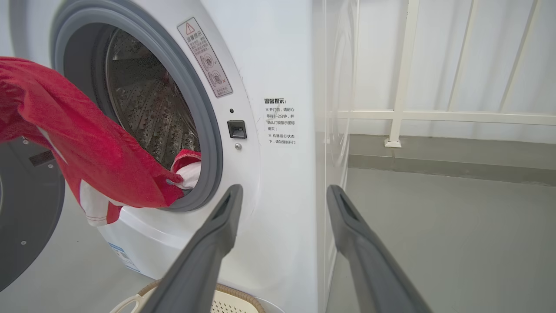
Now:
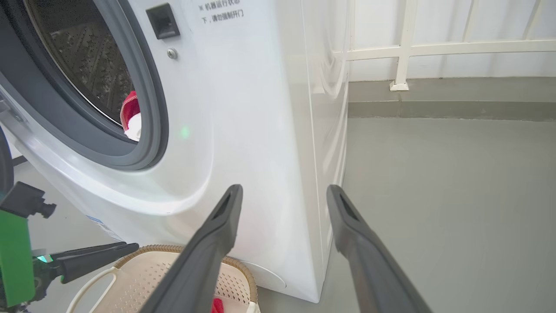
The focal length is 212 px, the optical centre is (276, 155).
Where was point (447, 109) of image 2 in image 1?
[435, 167]
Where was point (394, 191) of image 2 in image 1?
[387, 241]
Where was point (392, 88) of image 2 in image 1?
[386, 144]
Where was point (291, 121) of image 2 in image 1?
[313, 200]
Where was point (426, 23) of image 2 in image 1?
[416, 93]
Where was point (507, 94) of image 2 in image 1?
[488, 157]
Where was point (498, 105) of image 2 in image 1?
[480, 167]
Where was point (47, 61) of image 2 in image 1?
[113, 115]
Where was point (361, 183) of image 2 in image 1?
hidden
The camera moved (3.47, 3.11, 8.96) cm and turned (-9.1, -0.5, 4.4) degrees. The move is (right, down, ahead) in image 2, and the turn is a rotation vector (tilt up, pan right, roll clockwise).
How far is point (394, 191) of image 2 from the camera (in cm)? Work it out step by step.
Same point in image 1: (387, 241)
Lens distortion: small
Corrected for the turn = (387, 241) rotated by (9.1, 0.5, -4.4) degrees = (389, 196)
Disparity in x = 389 − 394 = -5 px, too small to triangulate
Depth ≈ 54.2 cm
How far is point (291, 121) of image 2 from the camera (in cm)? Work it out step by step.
Same point in image 1: (313, 200)
Lens distortion: small
Corrected for the turn = (313, 200) rotated by (9.1, 0.5, -4.4) degrees = (316, 163)
Disparity in y = 163 − 121 = 42 px
Pixels from centre = 163 − 155 = 8 px
Depth = (focal length × move down − pixels from centre × move ahead) / disparity = (212 × 3.11 − 8 × 8.96) / 42 = (659.32 − 71.68) / 42 = 587.64 / 42 = 14.0 cm
